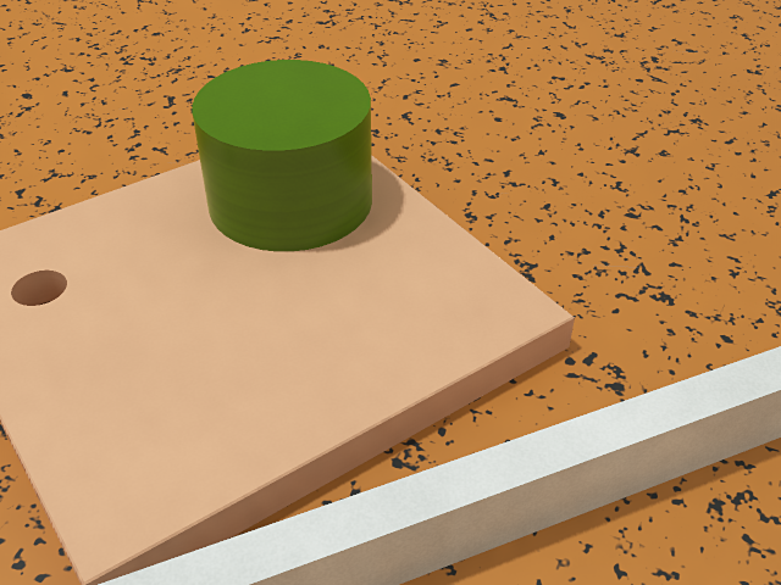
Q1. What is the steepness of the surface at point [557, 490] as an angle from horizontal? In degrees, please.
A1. Around 90 degrees

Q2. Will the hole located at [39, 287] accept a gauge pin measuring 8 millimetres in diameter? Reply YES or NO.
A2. YES

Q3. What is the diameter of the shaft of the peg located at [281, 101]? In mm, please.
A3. Around 55 millimetres

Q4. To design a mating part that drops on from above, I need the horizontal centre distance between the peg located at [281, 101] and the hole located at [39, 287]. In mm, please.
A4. Around 84 millimetres

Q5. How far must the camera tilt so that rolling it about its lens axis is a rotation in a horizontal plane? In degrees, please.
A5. Around 48 degrees

